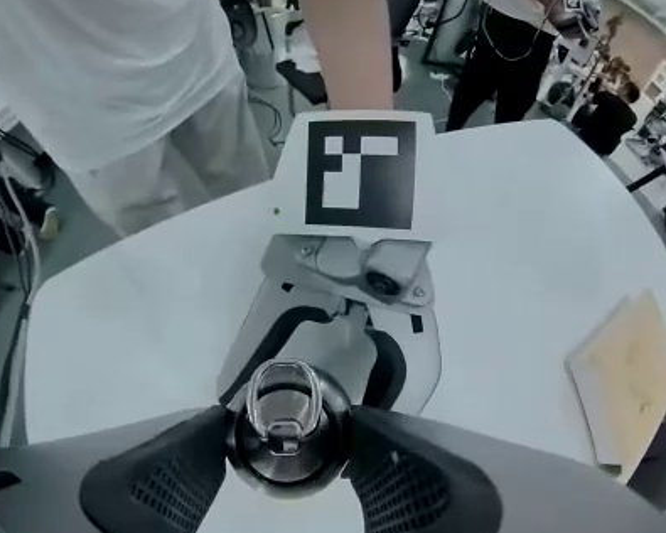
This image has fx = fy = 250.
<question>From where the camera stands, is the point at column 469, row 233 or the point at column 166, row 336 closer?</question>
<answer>the point at column 166, row 336</answer>
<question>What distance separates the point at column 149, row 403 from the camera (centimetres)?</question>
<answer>roughly 19.3 cm</answer>
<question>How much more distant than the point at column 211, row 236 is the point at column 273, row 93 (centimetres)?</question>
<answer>roughly 162.0 cm</answer>
